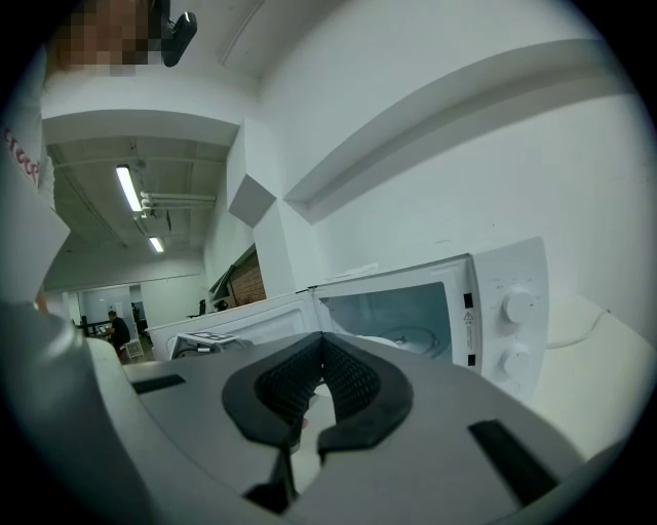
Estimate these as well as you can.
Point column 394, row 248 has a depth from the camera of 22.8 in.
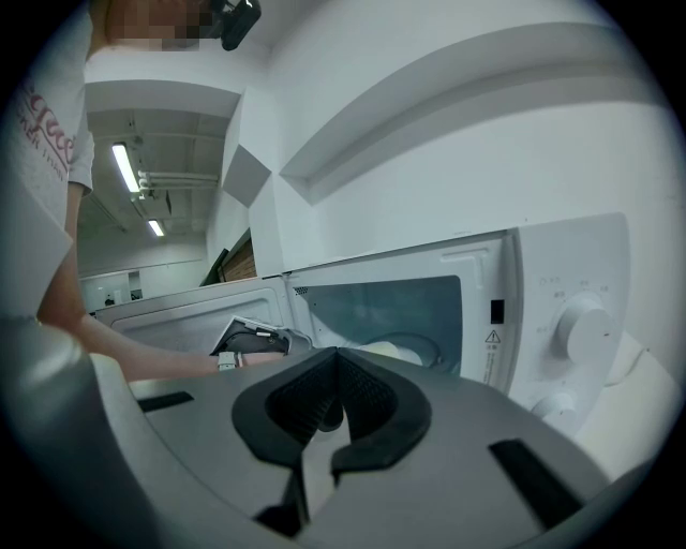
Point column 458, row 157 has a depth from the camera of 13.3 in.
